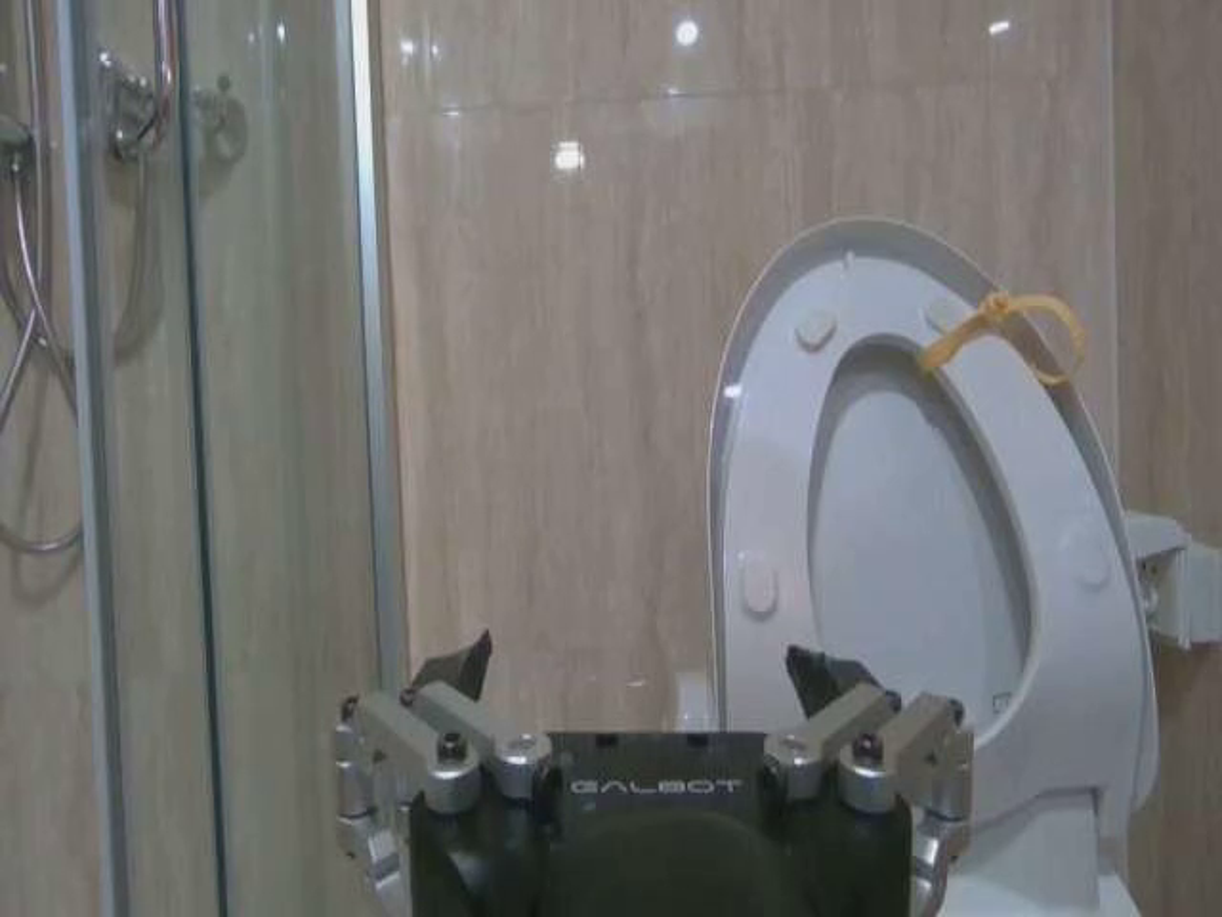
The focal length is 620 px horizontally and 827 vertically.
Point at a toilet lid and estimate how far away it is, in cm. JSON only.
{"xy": [913, 524], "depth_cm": 62.6}
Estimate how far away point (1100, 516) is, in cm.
56.0
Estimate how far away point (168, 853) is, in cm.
50.1
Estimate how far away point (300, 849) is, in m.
0.72
